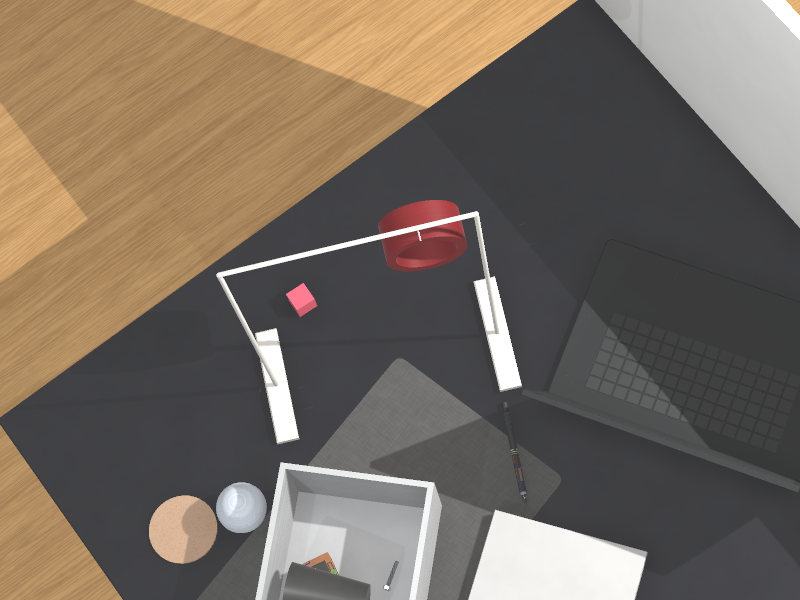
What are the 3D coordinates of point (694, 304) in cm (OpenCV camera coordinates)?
(39.5, 0.6, 283.3)

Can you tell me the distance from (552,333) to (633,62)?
418 mm

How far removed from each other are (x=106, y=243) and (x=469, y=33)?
0.750 m

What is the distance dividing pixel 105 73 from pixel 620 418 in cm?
149.0

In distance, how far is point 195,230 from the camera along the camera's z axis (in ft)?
12.200

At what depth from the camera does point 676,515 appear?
2.752m

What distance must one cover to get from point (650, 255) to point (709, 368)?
0.585 feet

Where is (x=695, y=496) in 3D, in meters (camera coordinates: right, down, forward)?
(0.386, 0.257, 2.758)

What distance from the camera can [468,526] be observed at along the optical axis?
2774 mm

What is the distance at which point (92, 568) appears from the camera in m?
3.532

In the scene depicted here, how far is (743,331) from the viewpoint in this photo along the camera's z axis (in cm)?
281.4

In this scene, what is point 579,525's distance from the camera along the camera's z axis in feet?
9.056

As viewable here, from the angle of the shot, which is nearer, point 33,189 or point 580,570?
point 580,570

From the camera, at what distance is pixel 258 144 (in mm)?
3762

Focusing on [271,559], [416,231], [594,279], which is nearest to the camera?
[416,231]

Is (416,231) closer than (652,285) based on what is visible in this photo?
Yes

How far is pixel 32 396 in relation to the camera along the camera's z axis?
9.505 feet
